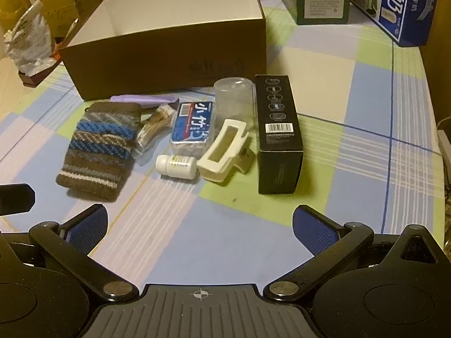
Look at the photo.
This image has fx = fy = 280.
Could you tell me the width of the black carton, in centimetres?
4.3

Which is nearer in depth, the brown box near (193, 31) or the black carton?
black carton

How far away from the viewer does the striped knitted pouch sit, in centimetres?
35.4

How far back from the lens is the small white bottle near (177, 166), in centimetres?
33.9

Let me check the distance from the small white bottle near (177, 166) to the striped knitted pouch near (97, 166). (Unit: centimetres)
10.9

